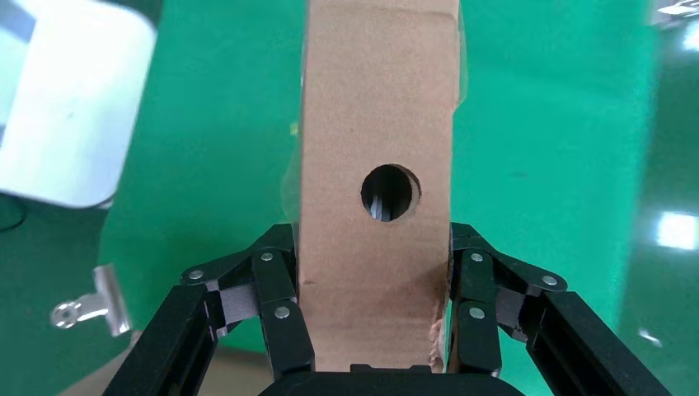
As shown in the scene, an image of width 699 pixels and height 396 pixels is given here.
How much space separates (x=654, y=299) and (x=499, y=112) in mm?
288

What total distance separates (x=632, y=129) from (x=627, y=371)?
423 millimetres

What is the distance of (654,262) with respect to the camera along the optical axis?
0.422 m

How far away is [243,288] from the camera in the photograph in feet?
0.368

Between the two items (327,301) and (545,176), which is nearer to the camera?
(327,301)

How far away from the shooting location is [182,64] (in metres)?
0.389

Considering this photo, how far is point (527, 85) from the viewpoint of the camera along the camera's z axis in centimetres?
39.6

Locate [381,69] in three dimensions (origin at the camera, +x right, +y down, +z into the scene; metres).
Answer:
(0.009, -0.042, 0.115)

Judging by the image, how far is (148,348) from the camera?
8.0cm

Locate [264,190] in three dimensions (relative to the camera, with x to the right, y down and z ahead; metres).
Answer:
(-0.093, -0.013, 0.383)

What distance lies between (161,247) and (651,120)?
0.562 meters

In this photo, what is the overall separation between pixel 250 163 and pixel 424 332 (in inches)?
12.17

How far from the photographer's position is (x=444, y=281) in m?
0.117

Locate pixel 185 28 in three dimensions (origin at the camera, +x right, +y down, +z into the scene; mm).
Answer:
(-184, -191, 392)

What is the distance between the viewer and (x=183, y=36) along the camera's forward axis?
392 mm

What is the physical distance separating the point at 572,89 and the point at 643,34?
0.113m

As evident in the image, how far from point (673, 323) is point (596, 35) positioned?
0.346 metres

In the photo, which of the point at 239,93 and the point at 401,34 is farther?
the point at 239,93

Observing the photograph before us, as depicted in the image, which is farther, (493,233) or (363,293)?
(493,233)

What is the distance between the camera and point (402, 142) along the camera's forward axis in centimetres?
11.5

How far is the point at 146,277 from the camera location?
0.379 metres
